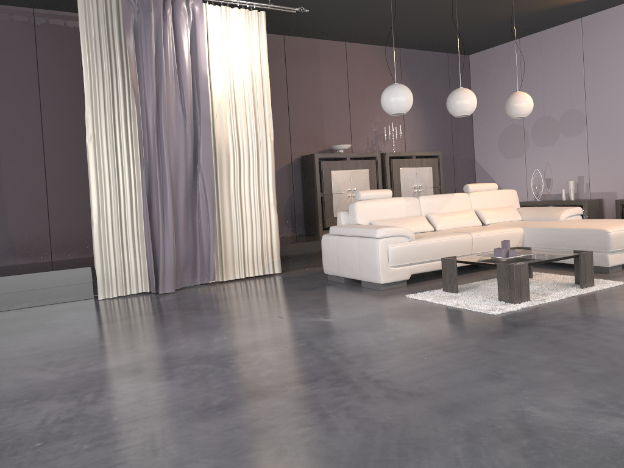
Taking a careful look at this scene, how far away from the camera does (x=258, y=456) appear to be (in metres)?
1.78

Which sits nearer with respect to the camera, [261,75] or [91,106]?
[91,106]

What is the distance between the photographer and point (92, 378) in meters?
2.70

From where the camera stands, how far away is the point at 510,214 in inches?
239

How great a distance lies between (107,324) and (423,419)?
2.70 meters

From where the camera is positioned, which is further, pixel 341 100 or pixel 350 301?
pixel 341 100

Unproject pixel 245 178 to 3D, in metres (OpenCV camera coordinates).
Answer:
(-0.70, -0.30, 5.70)

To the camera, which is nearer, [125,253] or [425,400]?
[425,400]

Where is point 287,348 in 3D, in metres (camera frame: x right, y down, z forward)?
(-0.14, 0.79, 3.02)

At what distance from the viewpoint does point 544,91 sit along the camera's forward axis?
783 cm

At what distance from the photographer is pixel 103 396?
2.43 metres

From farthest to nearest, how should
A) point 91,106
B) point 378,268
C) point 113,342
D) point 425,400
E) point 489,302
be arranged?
point 91,106
point 378,268
point 489,302
point 113,342
point 425,400

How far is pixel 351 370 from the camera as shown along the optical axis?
257 centimetres

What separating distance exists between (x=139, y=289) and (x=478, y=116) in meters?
6.23

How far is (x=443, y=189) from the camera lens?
8141 millimetres

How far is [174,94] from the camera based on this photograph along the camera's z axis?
17.0 ft

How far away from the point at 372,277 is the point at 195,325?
1618mm

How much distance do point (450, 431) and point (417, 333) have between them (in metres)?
1.29

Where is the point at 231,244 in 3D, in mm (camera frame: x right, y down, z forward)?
(-838, 387, 5600)

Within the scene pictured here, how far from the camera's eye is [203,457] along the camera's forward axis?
179cm

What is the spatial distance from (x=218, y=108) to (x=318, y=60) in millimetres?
2460

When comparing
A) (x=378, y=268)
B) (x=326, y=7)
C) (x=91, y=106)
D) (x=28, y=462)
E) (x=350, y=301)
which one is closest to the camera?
(x=28, y=462)

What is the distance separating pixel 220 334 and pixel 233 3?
12.1 feet
